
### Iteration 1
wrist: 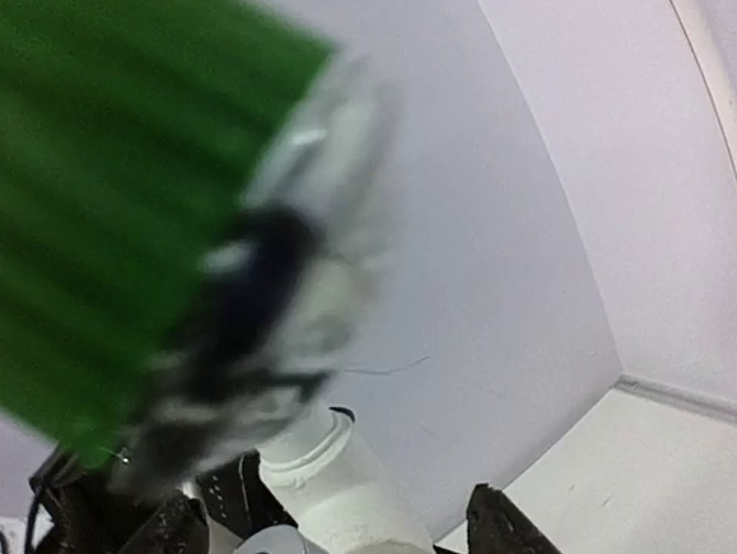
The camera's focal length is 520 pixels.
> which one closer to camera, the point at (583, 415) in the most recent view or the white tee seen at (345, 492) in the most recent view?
the white tee seen at (345, 492) in the most recent view
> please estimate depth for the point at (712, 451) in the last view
about 56.6 cm

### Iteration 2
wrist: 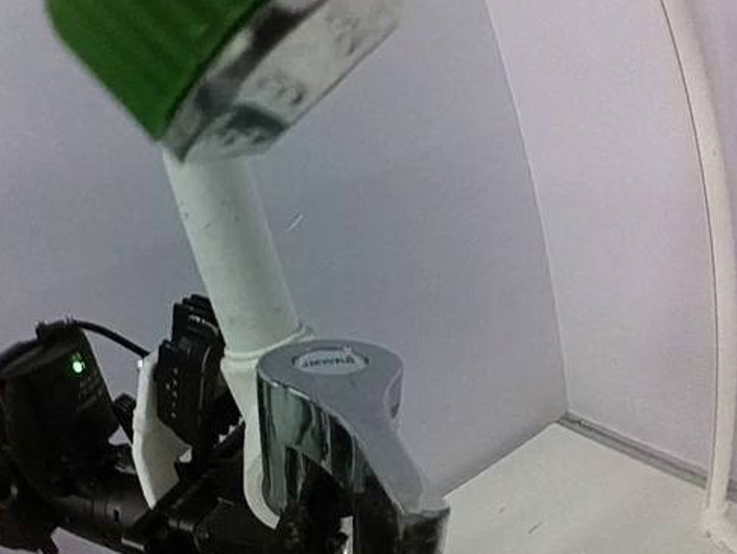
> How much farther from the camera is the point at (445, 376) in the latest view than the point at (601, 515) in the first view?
15.3 cm
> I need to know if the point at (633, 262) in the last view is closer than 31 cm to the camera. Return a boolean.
false

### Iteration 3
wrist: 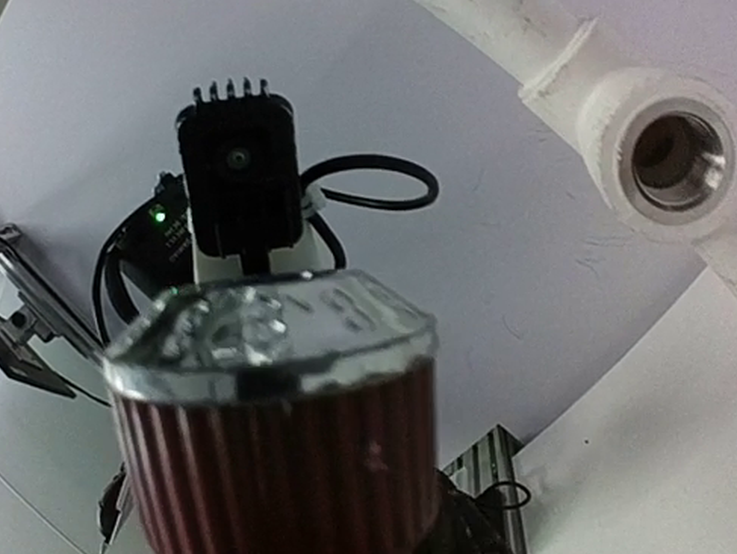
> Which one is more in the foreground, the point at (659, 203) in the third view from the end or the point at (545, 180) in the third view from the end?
the point at (659, 203) in the third view from the end
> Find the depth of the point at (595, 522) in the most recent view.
about 41.6 cm
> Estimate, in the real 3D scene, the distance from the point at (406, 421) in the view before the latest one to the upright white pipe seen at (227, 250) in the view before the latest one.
about 61.5 cm
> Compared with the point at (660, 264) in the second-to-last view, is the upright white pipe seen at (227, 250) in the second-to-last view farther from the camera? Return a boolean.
false
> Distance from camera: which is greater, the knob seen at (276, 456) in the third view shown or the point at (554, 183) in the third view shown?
the point at (554, 183) in the third view shown
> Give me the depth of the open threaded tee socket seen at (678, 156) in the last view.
about 10.6 cm
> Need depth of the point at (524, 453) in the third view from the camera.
about 61.0 cm
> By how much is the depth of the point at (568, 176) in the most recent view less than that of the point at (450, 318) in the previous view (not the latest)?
18.1 cm
